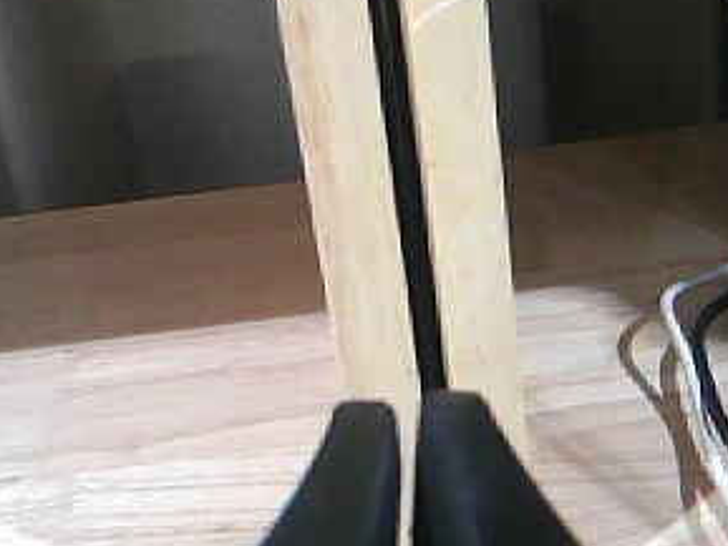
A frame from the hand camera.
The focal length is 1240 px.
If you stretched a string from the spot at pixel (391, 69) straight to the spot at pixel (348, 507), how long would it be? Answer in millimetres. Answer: 139 mm
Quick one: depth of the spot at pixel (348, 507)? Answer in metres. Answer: 0.095 m
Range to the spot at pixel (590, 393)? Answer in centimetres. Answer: 41.5 cm
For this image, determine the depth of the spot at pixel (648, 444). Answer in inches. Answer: 15.3 in
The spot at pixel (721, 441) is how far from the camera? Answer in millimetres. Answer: 375 mm
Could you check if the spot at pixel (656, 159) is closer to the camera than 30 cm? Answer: no
